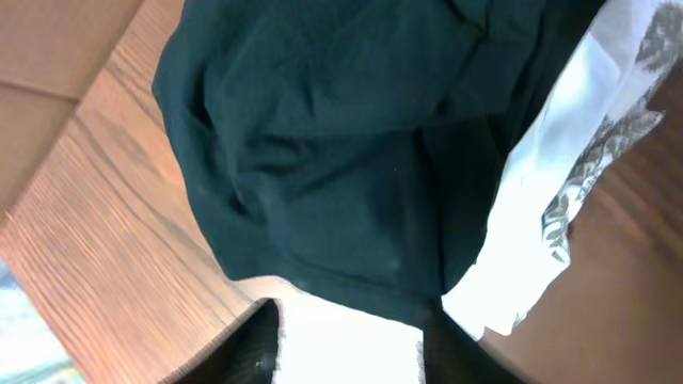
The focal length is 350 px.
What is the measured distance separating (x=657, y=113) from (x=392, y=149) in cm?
18.1

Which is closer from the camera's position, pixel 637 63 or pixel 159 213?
pixel 637 63

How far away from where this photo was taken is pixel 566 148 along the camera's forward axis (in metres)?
0.193

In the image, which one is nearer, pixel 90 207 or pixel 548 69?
pixel 548 69

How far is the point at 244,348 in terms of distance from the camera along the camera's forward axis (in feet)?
0.228

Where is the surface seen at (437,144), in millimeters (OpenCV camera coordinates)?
(37, -19, 139)

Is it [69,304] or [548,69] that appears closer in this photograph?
[548,69]

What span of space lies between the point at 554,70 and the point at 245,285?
0.888 feet

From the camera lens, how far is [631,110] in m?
0.201

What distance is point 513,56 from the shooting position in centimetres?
12.8

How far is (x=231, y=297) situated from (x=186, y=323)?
57mm

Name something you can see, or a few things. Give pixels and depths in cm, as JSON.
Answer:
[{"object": "black garment", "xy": [319, 160], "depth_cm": 14.5}]

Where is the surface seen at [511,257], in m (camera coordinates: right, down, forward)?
(0.094, 0.037, 0.194)

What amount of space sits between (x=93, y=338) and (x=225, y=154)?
33.6 cm

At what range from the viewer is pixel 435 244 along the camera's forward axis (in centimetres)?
14.4

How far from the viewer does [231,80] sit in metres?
0.139

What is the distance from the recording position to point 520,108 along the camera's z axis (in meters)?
0.142

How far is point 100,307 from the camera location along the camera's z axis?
35.4 cm
